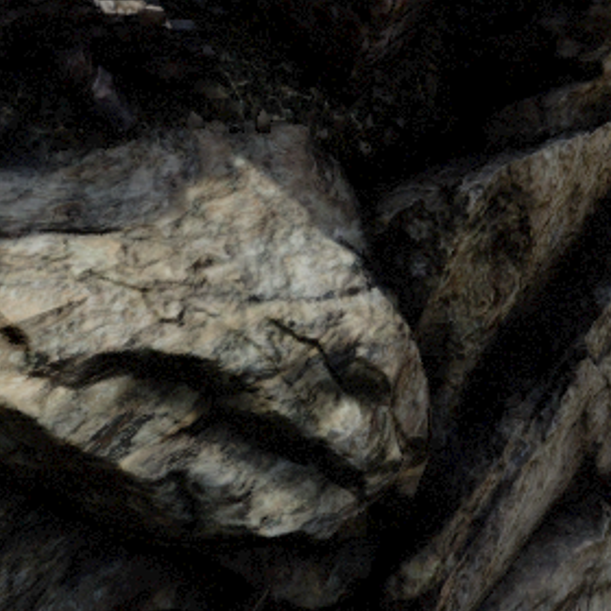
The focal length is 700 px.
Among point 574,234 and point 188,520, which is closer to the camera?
point 188,520

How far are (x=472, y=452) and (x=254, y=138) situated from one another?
136 inches

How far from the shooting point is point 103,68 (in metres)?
5.18

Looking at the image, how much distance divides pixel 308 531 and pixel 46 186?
297 centimetres

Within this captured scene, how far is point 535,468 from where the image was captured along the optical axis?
684 cm

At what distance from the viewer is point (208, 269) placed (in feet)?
16.2

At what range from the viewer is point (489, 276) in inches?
247

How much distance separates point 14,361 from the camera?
14.3ft

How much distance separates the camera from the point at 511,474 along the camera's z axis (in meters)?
6.63

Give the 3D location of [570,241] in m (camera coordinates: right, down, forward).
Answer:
(2.96, -0.74, 7.52)

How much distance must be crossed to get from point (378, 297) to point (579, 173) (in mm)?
2816

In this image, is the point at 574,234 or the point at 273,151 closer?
the point at 273,151

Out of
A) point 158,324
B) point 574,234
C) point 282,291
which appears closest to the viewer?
point 158,324

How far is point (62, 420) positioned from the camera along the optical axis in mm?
4339

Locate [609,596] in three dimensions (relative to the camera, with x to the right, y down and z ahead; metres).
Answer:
(3.78, 3.51, 8.96)

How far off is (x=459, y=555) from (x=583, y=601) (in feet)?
10.4

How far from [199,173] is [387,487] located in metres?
2.77

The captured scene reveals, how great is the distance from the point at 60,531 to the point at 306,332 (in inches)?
82.1

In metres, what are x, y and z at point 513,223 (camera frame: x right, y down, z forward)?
(1.89, -0.76, 6.11)

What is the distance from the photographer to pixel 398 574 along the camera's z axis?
6080 millimetres

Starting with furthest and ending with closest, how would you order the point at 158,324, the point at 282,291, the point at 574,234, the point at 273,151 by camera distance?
the point at 574,234 > the point at 273,151 > the point at 282,291 > the point at 158,324

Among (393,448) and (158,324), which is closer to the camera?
(158,324)

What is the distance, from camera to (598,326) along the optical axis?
7.45 m
